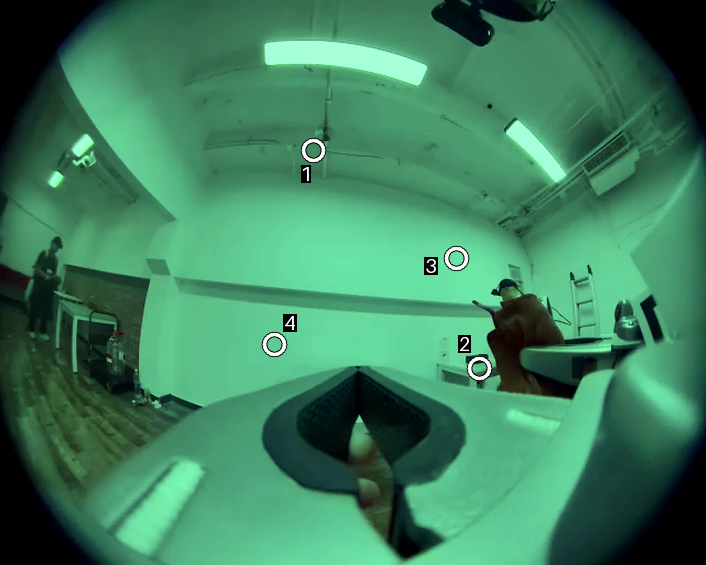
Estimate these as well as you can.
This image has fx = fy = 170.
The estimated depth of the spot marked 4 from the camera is 1.44 meters.
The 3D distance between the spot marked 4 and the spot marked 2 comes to 1.97 meters.
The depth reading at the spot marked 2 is 1.26 meters.
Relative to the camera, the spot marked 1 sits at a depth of 1.60 meters.
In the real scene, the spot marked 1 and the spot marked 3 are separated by 2.22 meters, point to point.
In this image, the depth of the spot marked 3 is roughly 2.00 meters.
